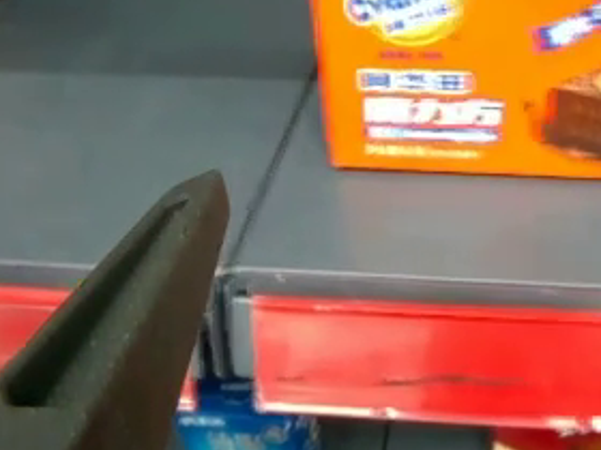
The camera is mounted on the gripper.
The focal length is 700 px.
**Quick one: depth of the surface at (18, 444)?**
About 3in.

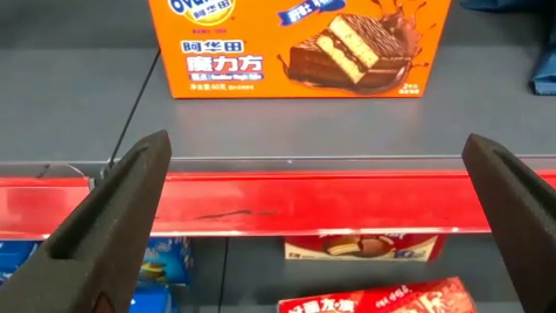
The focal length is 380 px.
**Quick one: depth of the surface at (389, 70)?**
About 12in.

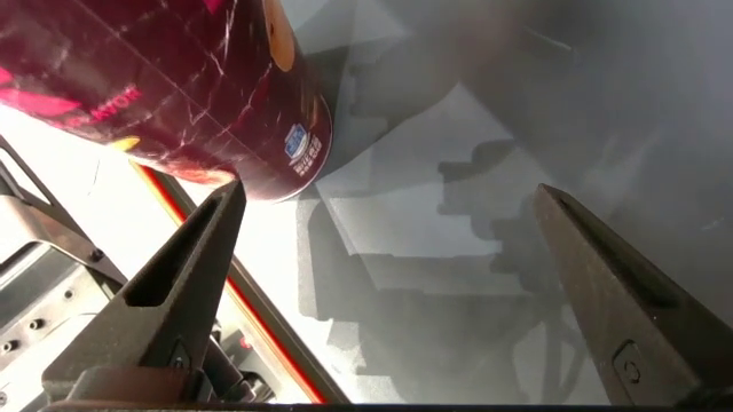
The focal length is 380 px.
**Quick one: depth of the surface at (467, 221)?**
About 8in.

